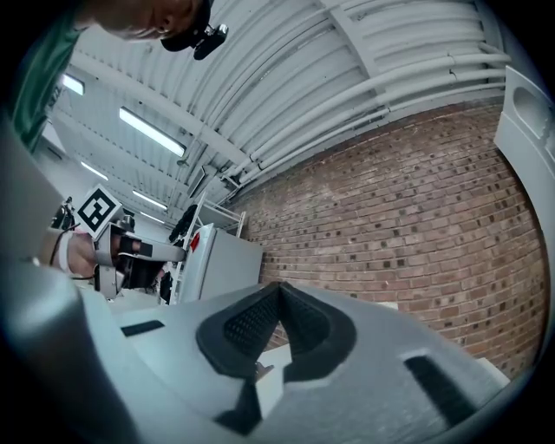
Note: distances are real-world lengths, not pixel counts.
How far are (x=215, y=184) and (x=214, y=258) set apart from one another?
1.721 meters

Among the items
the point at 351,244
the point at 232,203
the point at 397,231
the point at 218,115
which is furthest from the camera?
the point at 232,203

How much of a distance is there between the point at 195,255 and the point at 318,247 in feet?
3.108

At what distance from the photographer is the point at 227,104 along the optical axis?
1.247 m

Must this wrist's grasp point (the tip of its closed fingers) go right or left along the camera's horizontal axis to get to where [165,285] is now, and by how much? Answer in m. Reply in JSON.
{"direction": "left", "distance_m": 1.107}

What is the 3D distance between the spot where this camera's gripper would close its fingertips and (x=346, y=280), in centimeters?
80.4

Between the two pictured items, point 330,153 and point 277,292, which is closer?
point 277,292

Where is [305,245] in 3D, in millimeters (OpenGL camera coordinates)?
(211, -223, -1012)

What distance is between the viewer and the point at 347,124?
3.376 feet

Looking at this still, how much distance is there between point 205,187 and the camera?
2.297 metres

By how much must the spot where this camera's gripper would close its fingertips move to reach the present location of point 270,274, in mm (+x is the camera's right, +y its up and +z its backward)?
(-66, -462, -1022)

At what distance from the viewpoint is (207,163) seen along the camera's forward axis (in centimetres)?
218.6

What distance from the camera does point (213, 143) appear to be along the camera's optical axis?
1589mm

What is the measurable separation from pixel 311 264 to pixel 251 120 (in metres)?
1.776

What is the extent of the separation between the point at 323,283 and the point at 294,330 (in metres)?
0.842

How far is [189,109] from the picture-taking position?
4.121 feet

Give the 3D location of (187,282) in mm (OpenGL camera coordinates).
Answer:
(-700, -495, -823)

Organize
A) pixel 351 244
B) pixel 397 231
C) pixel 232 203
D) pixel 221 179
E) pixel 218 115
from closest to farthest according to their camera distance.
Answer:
pixel 397 231, pixel 351 244, pixel 218 115, pixel 221 179, pixel 232 203

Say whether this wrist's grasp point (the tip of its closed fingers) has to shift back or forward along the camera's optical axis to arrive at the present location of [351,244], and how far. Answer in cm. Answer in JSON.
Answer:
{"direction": "forward", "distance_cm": 67.1}

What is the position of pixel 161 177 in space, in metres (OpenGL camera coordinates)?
(-2.851, 0.984, -2.472)

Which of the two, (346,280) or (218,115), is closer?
(346,280)

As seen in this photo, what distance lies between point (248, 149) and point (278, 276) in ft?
5.921

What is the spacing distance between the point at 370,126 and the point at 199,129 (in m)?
2.029

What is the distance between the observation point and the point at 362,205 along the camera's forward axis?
0.820 meters

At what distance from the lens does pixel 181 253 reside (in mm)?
185

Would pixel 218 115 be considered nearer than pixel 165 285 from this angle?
No

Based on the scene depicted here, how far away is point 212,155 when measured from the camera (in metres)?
2.026
